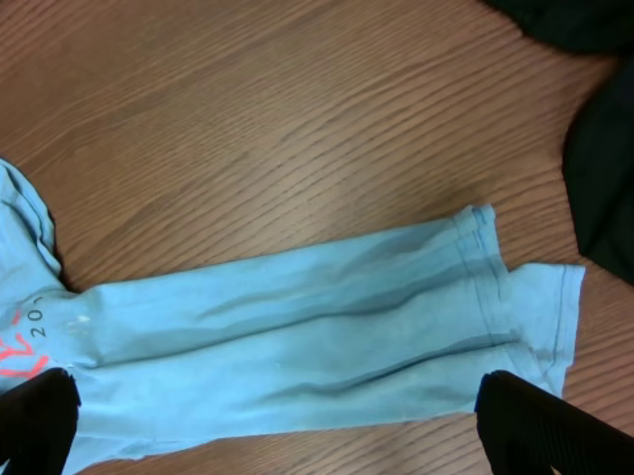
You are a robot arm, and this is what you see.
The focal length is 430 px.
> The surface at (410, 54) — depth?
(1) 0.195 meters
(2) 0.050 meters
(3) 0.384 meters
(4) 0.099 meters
(3)
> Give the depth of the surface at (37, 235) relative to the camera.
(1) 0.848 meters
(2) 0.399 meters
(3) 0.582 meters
(2)
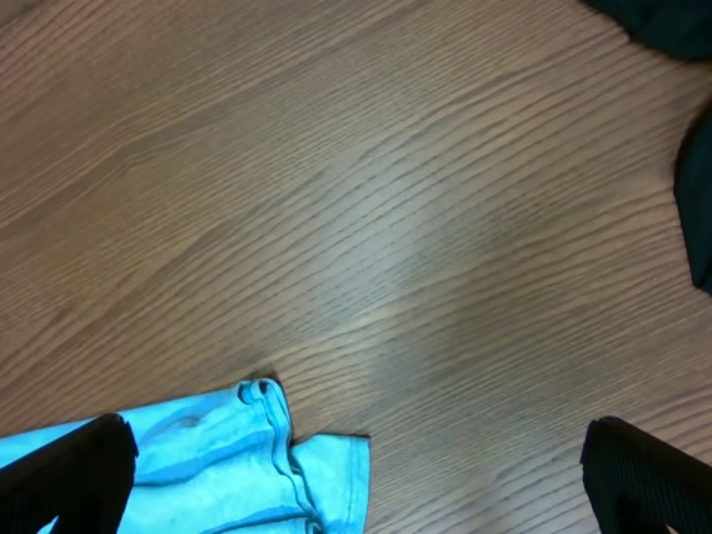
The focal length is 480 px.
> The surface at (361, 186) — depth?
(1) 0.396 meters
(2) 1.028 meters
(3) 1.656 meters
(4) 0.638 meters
(1)
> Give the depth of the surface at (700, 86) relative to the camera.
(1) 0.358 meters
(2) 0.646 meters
(1)
